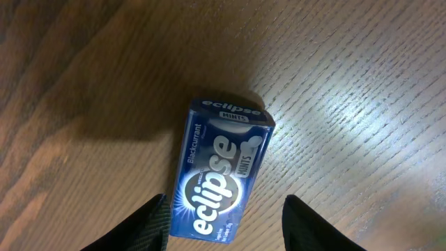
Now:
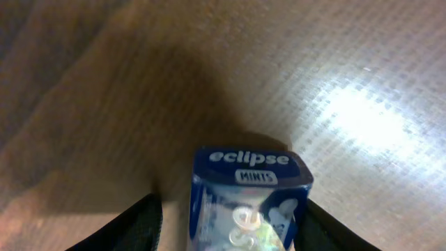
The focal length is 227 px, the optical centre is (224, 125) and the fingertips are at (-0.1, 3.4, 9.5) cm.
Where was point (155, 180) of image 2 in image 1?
[157, 123]
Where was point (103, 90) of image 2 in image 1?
[119, 52]
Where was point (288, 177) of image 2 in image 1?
[257, 120]
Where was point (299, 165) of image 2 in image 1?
[267, 117]
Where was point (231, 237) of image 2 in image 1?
[211, 162]
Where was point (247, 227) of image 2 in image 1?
[224, 155]
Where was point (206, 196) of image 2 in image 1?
[196, 126]
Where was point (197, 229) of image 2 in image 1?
[187, 152]
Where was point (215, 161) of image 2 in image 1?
[206, 104]
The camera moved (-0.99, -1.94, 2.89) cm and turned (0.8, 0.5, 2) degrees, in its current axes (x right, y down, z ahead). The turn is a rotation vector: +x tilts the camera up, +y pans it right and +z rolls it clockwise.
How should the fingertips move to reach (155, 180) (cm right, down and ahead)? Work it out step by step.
Same point in image 1: (157, 123)
Lens distortion: small
Corrected for the turn = (157, 123) rotated by (-0.8, -0.5, -2) degrees = (155, 129)
Shift in y = 129 − 180 = -51 px
Pixels from centre = 129 − 125 = 4 px
Depth = (focal length × move down − pixels from centre × move ahead) ÷ shift = (227 × (-1.94) − 4 × 2.89) ÷ (-51) = (-440.38 − 11.56) ÷ (-51) = -451.94 ÷ (-51) = 8.9 cm
Right of the camera = (x − centre x) × depth ÷ focal length = (155 − 224) × 8.9 ÷ 227 = -2.7 cm
Down from the camera = (y − centre y) × depth ÷ focal length = (180 − 125) × 8.9 ÷ 227 = 2.2 cm
From the fingertips = (right, down, depth) − fingertips = (-2.7, 2.2, 8.9) − (-0.1, 3.4, 9.5) = (-2.6, -1.2, -0.6) cm
Between the fingers? maybe
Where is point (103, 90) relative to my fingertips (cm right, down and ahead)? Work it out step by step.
Same point in image 1: (119, 52)
Lens distortion: small
Corrected for the turn = (119, 52) rotated by (-0.8, -0.5, -2) degrees = (115, 59)
Shift in y = 59 − 90 = -31 px
Pixels from centre = 59 − 125 = -66 px
Depth = (focal length × move down − pixels from centre × move ahead) ÷ shift = (227 × (-1.94) − (-66) × 2.89) ÷ (-31) = (-440.38 − (-190.74)) ÷ (-31) = -249.64 ÷ (-31) = 8.1 cm
Right of the camera = (x − centre x) × depth ÷ focal length = (103 − 224) × 8.1 ÷ 227 = -4.3 cm
Down from the camera = (y − centre y) × depth ÷ focal length = (90 − 125) × 8.1 ÷ 227 = -1.2 cm
From the fingertips = (right, down, depth) − fingertips = (-4.3, -1.2, 8.1) − (-0.1, 3.4, 9.5) = (-4.2, -4.6, -1.4) cm
Between the fingers? no
